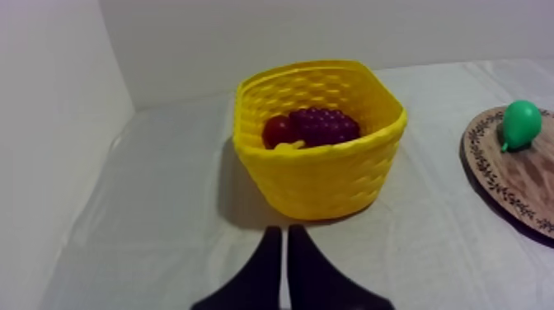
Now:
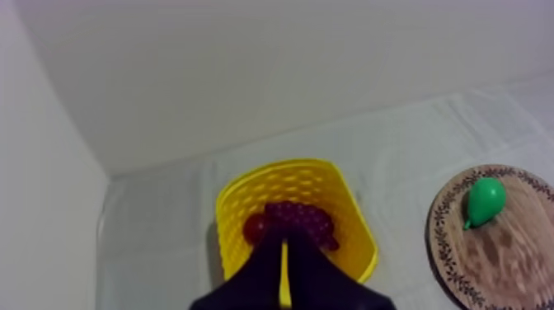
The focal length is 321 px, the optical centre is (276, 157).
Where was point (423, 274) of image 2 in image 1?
[460, 186]
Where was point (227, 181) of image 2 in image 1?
hidden
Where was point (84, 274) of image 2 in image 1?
[84, 172]
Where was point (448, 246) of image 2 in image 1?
[485, 161]
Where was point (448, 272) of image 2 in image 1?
[489, 182]
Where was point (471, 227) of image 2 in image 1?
[508, 149]
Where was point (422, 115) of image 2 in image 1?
[454, 72]
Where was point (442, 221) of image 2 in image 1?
[477, 141]
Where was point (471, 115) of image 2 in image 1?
[502, 75]
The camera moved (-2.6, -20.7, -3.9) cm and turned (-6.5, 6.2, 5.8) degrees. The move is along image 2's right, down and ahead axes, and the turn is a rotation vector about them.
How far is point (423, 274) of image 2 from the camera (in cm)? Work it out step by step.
Same point in image 1: (460, 186)
Lens distortion: too large to triangulate
Depth by eye ≈ 42.7 cm
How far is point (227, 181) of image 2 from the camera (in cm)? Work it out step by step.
Same point in image 1: hidden, so can't triangulate
Depth by eye ≈ 63.9 cm
